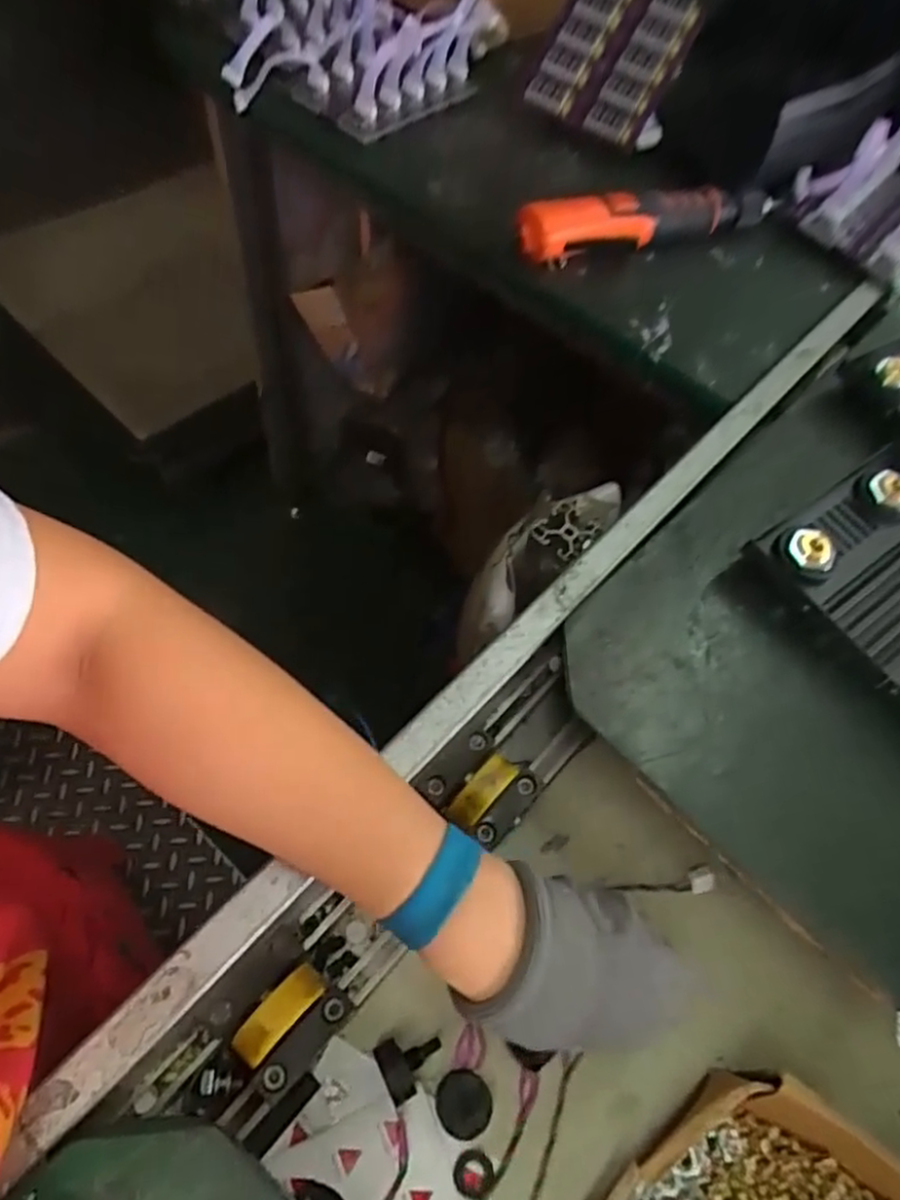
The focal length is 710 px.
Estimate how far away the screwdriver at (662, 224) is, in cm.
60.8
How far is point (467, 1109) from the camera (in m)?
0.35
